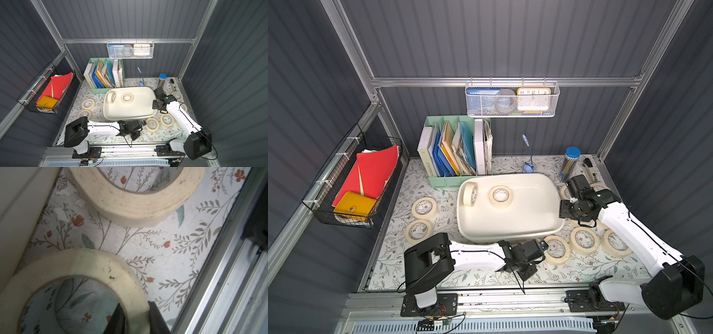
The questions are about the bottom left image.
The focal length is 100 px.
4 centimeters — is the point at (x=150, y=328) closer than that to the camera?
Answer:
no
Out of the point at (x=47, y=197) and the point at (x=190, y=324), which is closer in?
Answer:
the point at (x=47, y=197)
Note to self: check how much farther the point at (x=231, y=174) is from the camera than the point at (x=140, y=199). Give it in centimetres.
Answer:
roughly 4 centimeters
Estimate how far the point at (x=147, y=279) lies from the point at (x=190, y=324) in the physical scene. Give it in centimetres.
Answer:
roughly 8 centimeters
Quick one: depth of the point at (x=251, y=188)? Give it in centimetres.
Answer:
roughly 13 centimeters
distance camera the point at (x=147, y=279)
Give it in centimetres.
Answer:
roughly 12 centimeters
Any idea how far the point at (x=251, y=188) is from the point at (x=140, y=199)? Give it in centimetres.
Answer:
roughly 16 centimeters
